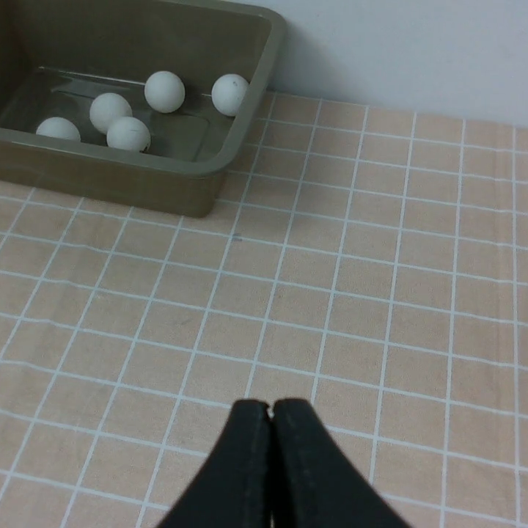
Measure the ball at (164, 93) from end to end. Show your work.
Physical span ≈ 3.9 cm
Endpoints: (164, 71), (164, 112)
Span in pixels = 112 - 71 = 41 px
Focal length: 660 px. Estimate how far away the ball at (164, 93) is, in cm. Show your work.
Depth = focal length · physical span / span in pixels = 660 · 3.9 / 41 = 62.8 cm
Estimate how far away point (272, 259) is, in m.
0.56
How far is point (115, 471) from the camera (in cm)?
45.3
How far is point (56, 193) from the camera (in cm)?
61.0
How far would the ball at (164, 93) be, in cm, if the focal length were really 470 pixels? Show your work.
Depth = focal length · physical span / span in pixels = 470 · 3.9 / 41 = 44.7 cm
